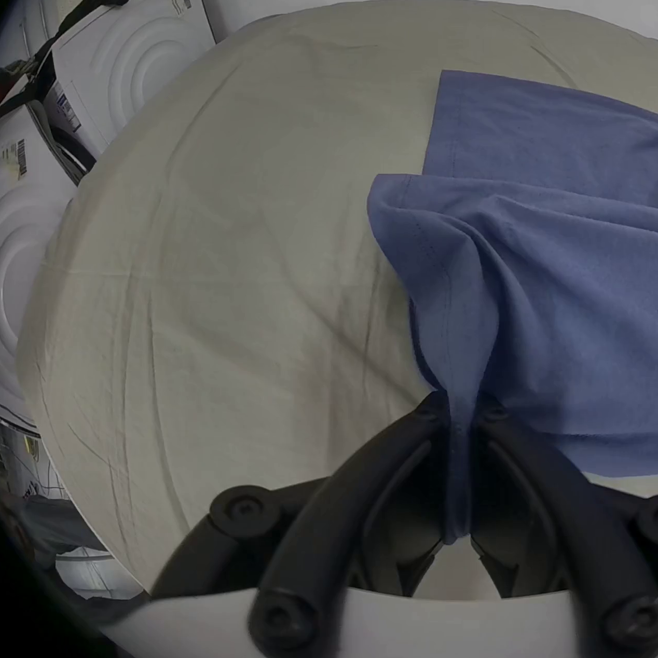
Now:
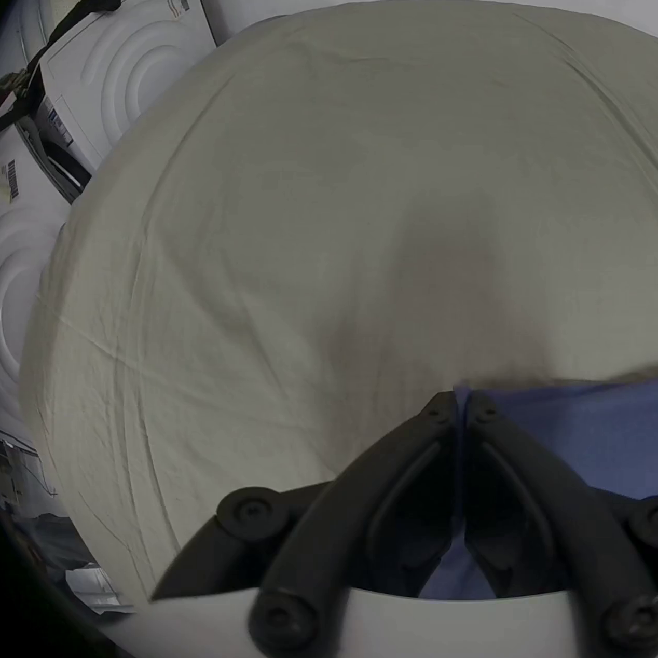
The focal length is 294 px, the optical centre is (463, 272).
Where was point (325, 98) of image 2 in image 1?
[330, 73]
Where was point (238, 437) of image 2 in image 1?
[247, 305]
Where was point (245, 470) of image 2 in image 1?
[247, 334]
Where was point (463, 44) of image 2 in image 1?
[446, 34]
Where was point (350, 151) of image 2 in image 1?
[354, 107]
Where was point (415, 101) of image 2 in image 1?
[406, 74]
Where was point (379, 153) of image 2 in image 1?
[377, 107]
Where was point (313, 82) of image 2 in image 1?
[319, 63]
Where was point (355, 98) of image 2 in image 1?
[356, 73]
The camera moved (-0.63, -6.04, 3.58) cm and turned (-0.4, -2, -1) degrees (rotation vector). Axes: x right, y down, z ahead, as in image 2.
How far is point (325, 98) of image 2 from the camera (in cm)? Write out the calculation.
In image 1: (330, 73)
Lens distortion: too large to triangulate
Depth ≈ 21.2 cm
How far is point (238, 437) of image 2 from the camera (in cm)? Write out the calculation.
In image 1: (247, 305)
Lens distortion: too large to triangulate
Depth ≈ 9.4 cm
